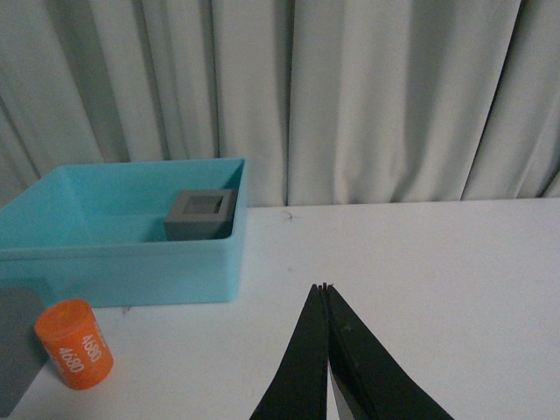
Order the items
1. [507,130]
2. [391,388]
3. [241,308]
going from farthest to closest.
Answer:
[507,130] > [241,308] > [391,388]

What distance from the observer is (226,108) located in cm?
53.8

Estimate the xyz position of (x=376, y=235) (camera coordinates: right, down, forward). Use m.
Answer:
(0.155, 0.035, 0.561)

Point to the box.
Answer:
(132, 272)

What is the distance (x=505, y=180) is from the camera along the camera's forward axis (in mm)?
620

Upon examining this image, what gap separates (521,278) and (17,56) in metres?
0.768

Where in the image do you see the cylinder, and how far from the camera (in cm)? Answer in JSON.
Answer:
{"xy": [75, 344], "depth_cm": 31.6}

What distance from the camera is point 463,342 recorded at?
0.388 metres

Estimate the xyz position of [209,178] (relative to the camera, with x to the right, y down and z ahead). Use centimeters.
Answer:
(-11.9, -6.1, 58.6)

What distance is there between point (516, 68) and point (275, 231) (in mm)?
431

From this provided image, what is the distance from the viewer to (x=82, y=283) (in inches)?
16.27

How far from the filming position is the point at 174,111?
0.536 m

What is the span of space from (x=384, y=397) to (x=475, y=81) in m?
0.573

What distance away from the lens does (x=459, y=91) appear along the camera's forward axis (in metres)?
0.523

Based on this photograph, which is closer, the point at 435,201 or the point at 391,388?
the point at 391,388

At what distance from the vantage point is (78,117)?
542 mm

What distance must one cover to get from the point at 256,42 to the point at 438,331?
1.475ft

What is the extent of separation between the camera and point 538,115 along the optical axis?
0.539m

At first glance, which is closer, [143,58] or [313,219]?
[143,58]
